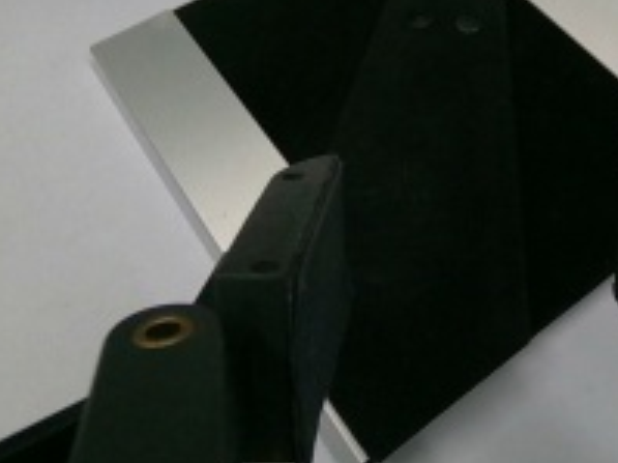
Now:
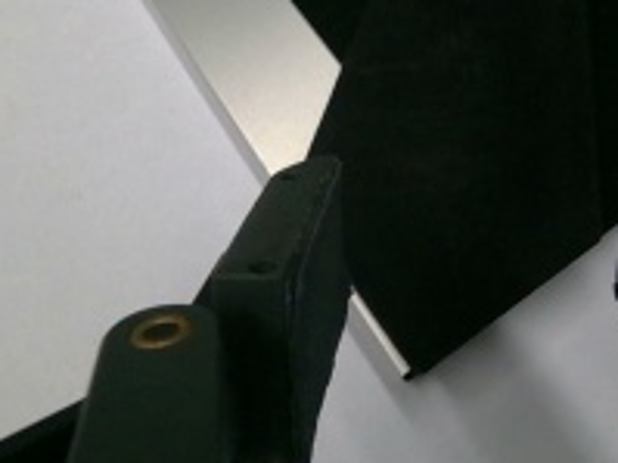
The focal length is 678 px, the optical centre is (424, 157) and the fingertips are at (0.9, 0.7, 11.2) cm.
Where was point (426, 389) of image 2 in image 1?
out of view
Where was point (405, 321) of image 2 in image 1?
[364, 417]
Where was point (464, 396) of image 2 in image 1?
out of view
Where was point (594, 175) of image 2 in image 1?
[523, 286]
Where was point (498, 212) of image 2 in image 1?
[442, 320]
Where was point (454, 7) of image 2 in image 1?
[406, 142]
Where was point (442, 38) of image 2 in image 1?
[396, 169]
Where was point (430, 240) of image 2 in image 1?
[385, 344]
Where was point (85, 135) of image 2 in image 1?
[75, 249]
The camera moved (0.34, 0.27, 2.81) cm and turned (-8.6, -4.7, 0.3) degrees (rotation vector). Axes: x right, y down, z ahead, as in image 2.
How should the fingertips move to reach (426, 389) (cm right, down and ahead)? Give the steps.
In image 1: out of view, so can't triangulate
Depth by eye ~ 14.0 cm
Right of the camera = (x - centre x) * depth / focal length = (426 - 424) * 14.0 / 678 = 0.0 cm
Down from the camera = (y - centre y) * depth / focal length = (389 - 157) * 14.0 / 678 = 4.8 cm
From the fingertips = (right, down, depth) - fingertips = (0.0, 4.8, 14.0) - (0.9, 0.7, 11.2) = (-0.9, 4.1, 2.8) cm
Between the fingers? no
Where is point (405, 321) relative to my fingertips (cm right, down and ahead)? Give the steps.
In image 1: (364, 417)
Lens distortion: small, but the point shifts too little to triangulate reliably
Depth by eye ~ 13.8 cm
Right of the camera = (x - centre x) * depth / focal length = (405 - 424) * 13.8 / 678 = -0.4 cm
Down from the camera = (y - centre y) * depth / focal length = (321 - 157) * 13.8 / 678 = 3.3 cm
From the fingertips = (right, down, depth) - fingertips = (-0.4, 3.3, 13.8) - (0.9, 0.7, 11.2) = (-1.3, 2.6, 2.6) cm
Between the fingers? no
